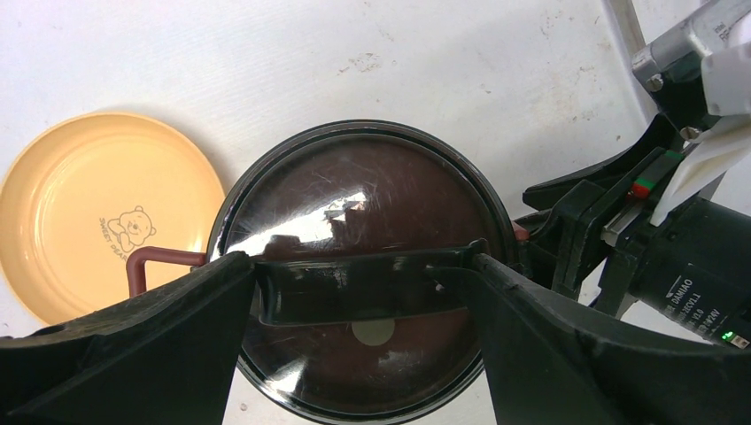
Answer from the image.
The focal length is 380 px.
A card covers exactly one half of the image, left or right. Which half must it be if the part of the yellow plate @ (x=111, y=190) is showing? right
If the arm reached for the image centre instead of the yellow plate @ (x=111, y=190), which way would it be off from the yellow plate @ (x=111, y=190), left or right? right
